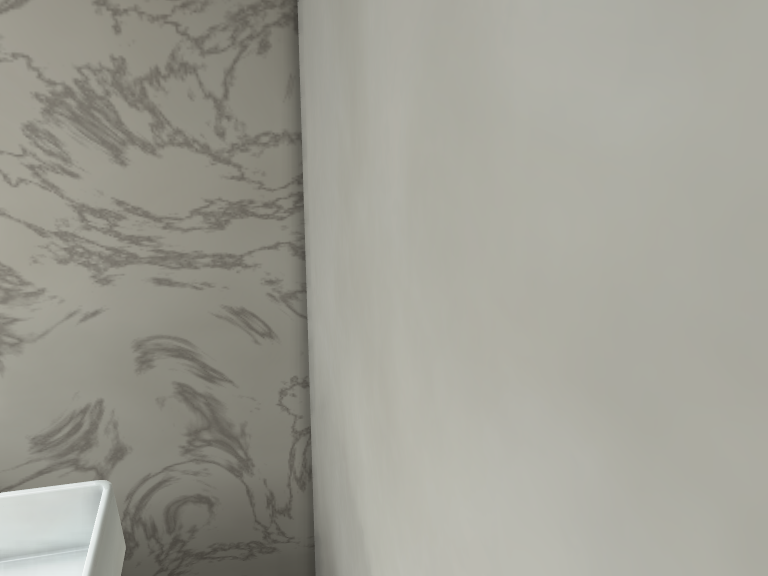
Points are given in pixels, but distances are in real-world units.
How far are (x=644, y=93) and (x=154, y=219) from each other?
106.2cm

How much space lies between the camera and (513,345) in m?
0.262

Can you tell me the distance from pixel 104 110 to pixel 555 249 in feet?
3.243

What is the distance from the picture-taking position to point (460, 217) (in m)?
0.315

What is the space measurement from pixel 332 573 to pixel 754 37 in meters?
1.178

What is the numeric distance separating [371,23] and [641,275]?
0.381 meters

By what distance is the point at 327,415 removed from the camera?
1.022m

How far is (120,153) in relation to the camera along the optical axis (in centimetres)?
104.7

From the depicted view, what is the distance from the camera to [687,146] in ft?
0.496

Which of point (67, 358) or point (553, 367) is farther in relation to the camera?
point (67, 358)

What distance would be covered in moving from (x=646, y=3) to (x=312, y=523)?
1.526m

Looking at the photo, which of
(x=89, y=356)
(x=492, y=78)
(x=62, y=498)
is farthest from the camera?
(x=89, y=356)

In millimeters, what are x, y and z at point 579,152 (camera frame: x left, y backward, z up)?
(-63, -200, 44)

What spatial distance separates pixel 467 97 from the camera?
29.3cm

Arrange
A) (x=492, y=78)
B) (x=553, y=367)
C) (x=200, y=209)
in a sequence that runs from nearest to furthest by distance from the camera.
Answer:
(x=553, y=367), (x=492, y=78), (x=200, y=209)

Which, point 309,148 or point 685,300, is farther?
point 309,148

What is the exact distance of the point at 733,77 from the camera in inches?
5.34

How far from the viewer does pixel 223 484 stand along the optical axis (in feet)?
4.609

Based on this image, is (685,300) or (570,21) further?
(570,21)

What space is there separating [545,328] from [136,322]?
3.599ft

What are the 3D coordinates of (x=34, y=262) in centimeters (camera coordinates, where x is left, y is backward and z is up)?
(62.1, -109.5, 4.5)

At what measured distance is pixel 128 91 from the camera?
1008 millimetres

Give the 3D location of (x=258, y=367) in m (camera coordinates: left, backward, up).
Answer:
(0.263, -1.291, -0.167)
